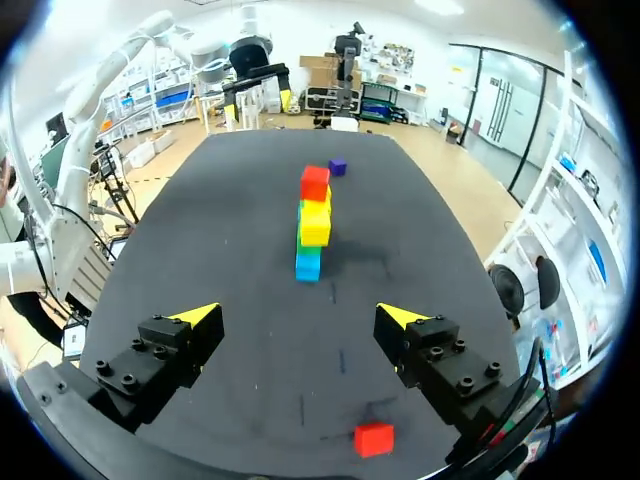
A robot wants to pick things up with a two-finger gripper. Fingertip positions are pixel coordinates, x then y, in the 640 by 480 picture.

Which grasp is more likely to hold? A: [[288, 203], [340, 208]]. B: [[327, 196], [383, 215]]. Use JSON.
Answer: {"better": "A", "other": "finger_hits_object"}

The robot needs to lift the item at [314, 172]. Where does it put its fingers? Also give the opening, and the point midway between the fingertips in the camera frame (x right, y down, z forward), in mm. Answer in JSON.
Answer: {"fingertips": [[290, 203], [337, 207]], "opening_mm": 54, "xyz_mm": [9, -32, 242]}

